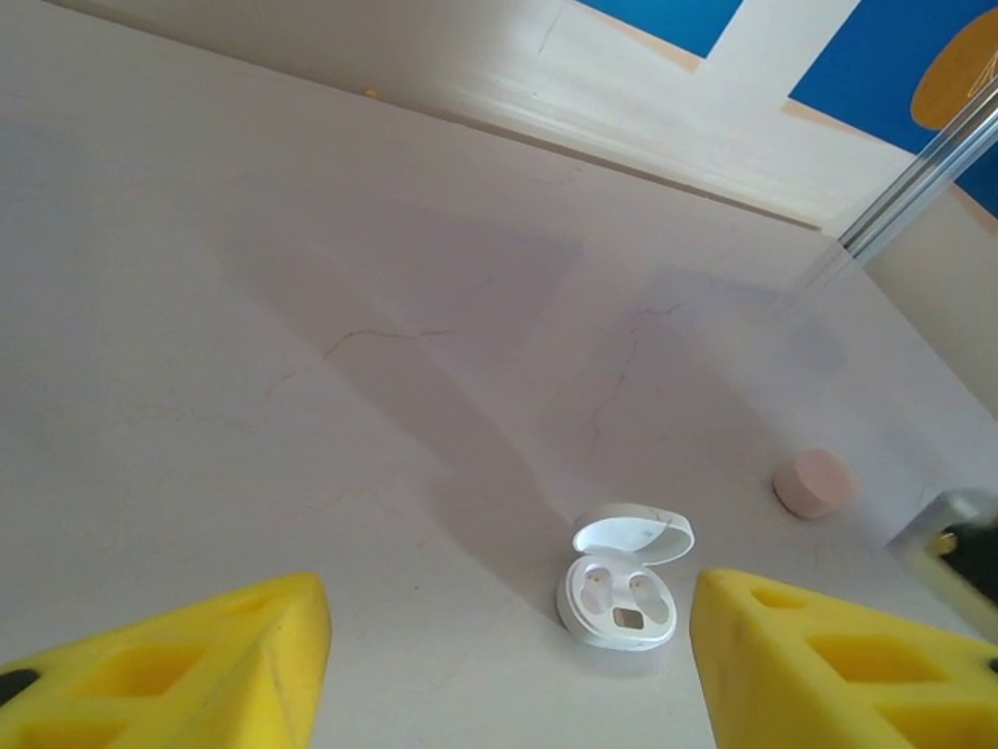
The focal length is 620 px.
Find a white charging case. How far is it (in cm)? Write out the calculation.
Pixel: (615, 604)
Opposite edges: (608, 646), (637, 506)
Apparent size = sqrt((637 - 608)^2 + (646 - 506)^2) = 143 px
True size ≈ 6.3 cm
Distance from the camera = focal length * true size / apparent size = 620 * 6.3 / 143 = 27.3 cm
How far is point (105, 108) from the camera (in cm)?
38.3
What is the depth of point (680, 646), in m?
0.299
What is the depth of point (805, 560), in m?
0.379
